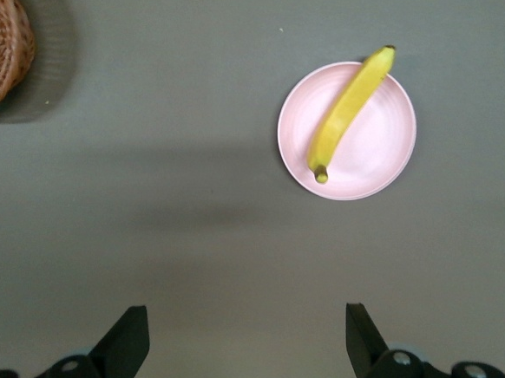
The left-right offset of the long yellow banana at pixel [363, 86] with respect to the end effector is 13.3 centimetres to the right.
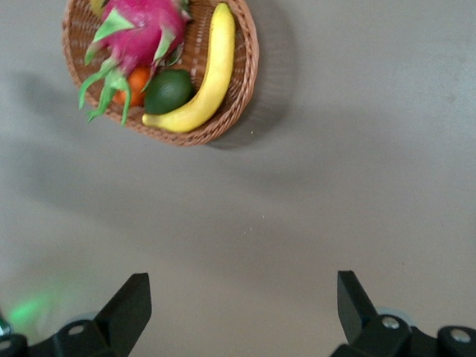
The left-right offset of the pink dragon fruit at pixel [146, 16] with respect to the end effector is 14.1 centimetres to the left.
